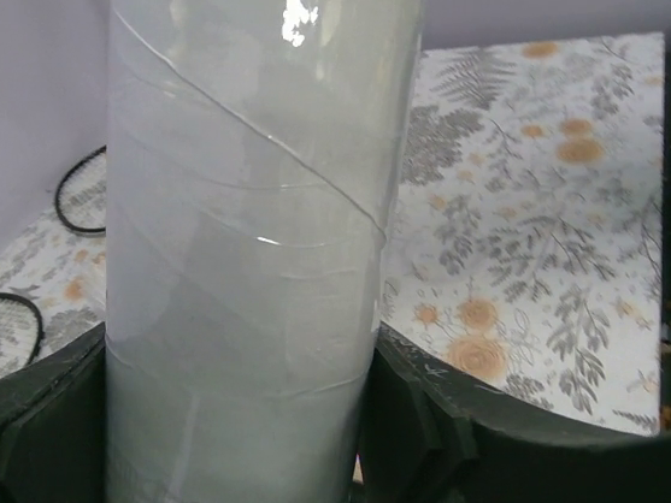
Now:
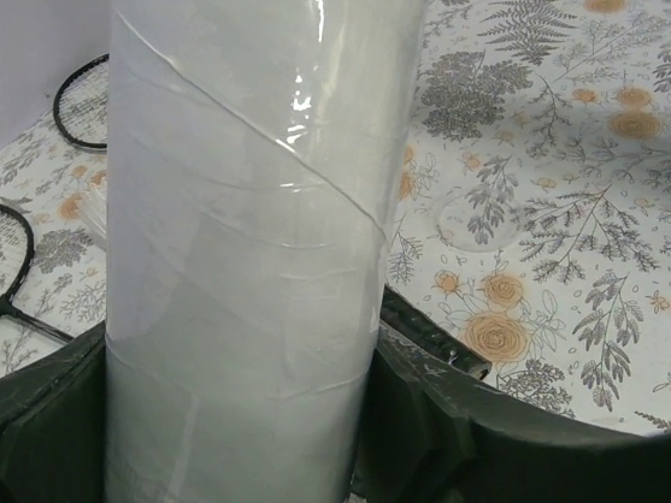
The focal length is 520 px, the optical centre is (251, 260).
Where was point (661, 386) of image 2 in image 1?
[635, 385]
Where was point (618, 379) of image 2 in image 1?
[594, 383]
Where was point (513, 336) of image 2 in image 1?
[492, 355]
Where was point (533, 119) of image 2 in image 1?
[488, 158]
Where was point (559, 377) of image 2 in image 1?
[539, 388]
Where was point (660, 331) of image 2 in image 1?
[627, 334]
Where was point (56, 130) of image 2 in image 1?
[57, 221]
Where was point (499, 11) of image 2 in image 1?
[447, 67]
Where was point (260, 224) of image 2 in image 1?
moved
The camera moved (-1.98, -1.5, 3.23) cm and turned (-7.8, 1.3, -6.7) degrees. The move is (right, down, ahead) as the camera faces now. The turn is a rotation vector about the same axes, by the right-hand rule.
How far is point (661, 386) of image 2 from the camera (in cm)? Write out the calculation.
Same point in image 1: (635, 385)
Lens distortion: small
Without the rotation = (635, 385) rotated by (7.8, -1.3, 6.7) degrees = (594, 352)
Parallax in x = 594 - 661 = -67 px
Pixels from centre = 594 - 251 = 343 px
Depth = (focal length * move right - pixels from centre * move ahead) / parallax = (520 * (-1.98) - 343 * 3.23) / (-67) = (-1029.6 - 1107.89) / (-67) = -2137.49 / (-67) = 31.9 cm
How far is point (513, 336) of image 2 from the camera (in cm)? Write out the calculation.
Same point in image 1: (492, 355)
Lens distortion: small
Without the rotation = (492, 355) rotated by (7.8, -1.3, 6.7) degrees = (465, 309)
Parallax in x = 465 - 513 = -48 px
Pixels from centre = 465 - 251 = 214 px
Depth = (focal length * move right - pixels from centre * move ahead) / parallax = (520 * (-1.98) - 214 * 3.23) / (-48) = (-1029.6 - 691.22) / (-48) = -1720.82 / (-48) = 35.9 cm
